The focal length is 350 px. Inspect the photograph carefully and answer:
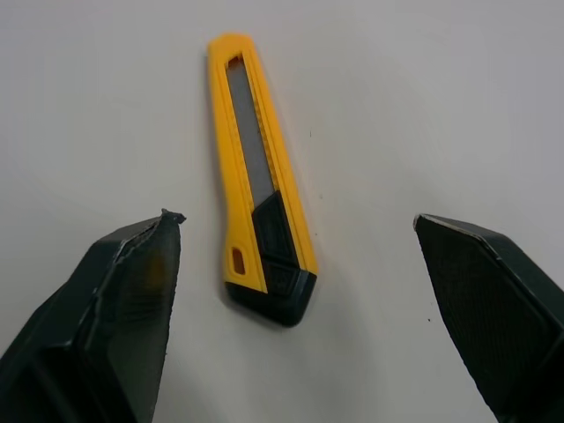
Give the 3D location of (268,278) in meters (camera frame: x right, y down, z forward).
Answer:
(-0.005, 0.027, 0.136)

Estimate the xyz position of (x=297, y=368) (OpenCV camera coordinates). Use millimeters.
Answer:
(6, 58, 126)

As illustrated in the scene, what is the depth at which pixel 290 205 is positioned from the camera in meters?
0.147

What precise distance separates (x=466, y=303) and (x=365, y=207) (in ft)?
0.251

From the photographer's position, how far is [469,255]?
0.240 ft

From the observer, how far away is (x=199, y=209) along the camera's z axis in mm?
153

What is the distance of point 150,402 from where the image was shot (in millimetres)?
71

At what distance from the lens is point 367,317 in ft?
0.427

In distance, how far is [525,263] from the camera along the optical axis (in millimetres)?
64

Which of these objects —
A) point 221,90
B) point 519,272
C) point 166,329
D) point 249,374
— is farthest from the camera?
point 221,90

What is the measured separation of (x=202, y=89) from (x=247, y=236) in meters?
0.086

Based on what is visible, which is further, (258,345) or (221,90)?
(221,90)

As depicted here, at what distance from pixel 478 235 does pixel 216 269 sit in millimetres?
100

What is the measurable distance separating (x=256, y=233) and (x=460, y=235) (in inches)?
3.33

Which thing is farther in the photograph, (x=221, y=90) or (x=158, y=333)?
(x=221, y=90)

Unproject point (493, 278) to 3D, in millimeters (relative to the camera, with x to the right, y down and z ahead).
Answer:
(41, 13, 66)

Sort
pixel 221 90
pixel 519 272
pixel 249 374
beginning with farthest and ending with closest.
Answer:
pixel 221 90, pixel 249 374, pixel 519 272

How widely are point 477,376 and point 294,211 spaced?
0.290ft

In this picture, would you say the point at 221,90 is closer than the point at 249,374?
No

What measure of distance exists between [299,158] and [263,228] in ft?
0.126

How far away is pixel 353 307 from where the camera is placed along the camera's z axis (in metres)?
0.132

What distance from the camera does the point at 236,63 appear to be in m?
0.182

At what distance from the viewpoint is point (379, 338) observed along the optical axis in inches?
4.93
